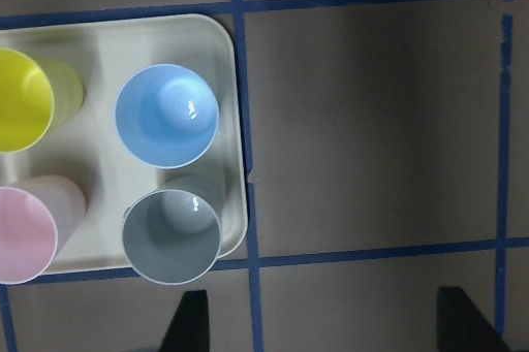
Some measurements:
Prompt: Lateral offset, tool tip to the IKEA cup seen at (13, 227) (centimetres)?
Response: 24.7 centimeters left.

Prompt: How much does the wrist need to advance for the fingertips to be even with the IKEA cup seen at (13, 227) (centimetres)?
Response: 24.6 centimeters.

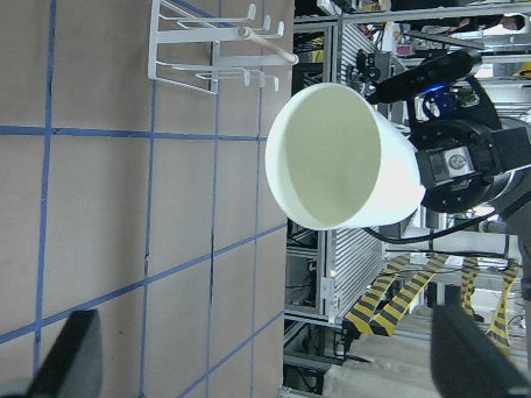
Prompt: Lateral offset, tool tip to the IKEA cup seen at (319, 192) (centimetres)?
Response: 5.4 centimeters right.

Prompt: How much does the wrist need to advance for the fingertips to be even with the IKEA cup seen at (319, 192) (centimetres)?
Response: 21.2 centimeters.

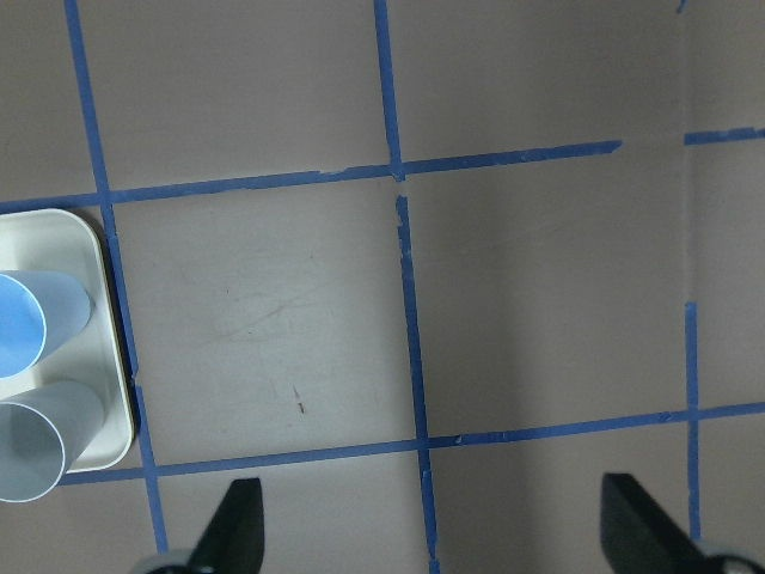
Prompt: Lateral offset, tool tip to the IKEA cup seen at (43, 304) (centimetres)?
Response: 25.2 centimeters left.

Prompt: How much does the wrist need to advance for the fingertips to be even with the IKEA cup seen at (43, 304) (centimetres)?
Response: 22.6 centimeters.

